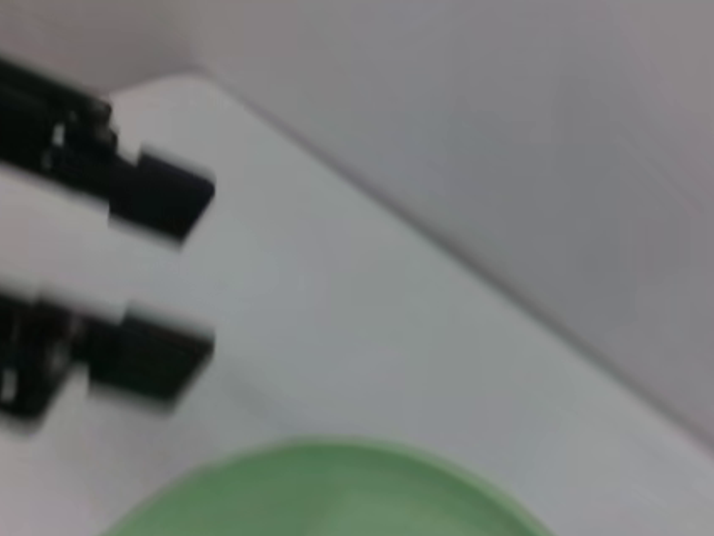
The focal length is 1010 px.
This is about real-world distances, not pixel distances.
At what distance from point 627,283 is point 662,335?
2.6cm

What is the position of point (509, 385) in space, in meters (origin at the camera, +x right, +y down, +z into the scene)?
(0.069, 0.053, 0.455)

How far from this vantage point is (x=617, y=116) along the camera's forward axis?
39.5 centimetres

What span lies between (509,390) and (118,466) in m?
0.170

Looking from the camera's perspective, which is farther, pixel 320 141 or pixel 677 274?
pixel 320 141

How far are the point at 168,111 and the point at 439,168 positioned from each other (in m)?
0.218

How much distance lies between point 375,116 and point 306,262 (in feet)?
0.274

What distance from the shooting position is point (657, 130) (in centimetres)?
38.1

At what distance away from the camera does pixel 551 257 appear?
0.458 m

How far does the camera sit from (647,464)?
0.421 m

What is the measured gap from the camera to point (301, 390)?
17.77 inches

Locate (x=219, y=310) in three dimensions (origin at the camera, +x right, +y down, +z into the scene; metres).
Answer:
(-0.066, 0.020, 0.492)

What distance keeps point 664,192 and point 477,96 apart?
0.104 metres

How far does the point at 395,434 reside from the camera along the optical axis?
1.429 feet

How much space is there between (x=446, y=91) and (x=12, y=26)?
514 mm

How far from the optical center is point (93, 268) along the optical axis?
1.681 ft

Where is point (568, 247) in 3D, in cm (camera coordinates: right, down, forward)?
(9.4, -0.9, 44.6)

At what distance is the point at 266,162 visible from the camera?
59.7 centimetres

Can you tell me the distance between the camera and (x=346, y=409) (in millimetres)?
445

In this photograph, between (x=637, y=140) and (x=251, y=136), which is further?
(x=251, y=136)
